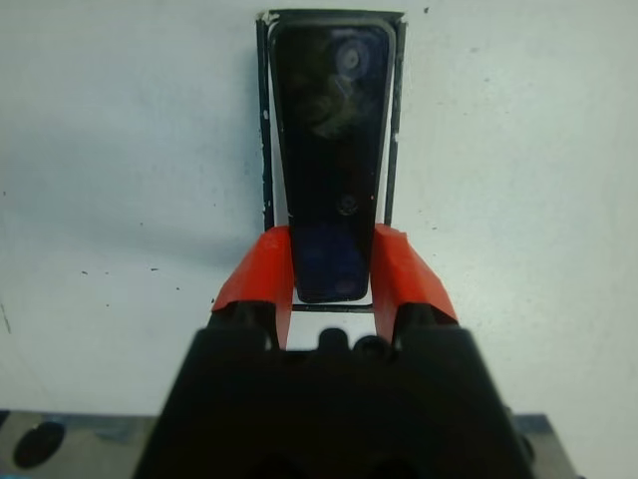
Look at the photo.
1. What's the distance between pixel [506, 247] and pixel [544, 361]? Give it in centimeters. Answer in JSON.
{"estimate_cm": 6.4}
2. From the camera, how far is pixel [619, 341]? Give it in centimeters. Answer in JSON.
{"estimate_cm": 14.5}
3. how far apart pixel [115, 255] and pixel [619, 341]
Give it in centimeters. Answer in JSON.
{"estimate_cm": 25.8}
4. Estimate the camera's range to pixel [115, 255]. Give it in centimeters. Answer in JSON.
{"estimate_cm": 15.1}
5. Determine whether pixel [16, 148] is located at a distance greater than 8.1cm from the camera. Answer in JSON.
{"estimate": true}
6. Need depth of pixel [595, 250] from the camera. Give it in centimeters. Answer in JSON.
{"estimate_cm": 13.6}
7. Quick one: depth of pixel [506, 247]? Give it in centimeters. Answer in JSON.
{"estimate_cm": 13.9}
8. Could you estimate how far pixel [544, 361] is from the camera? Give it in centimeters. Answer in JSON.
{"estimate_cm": 15.0}
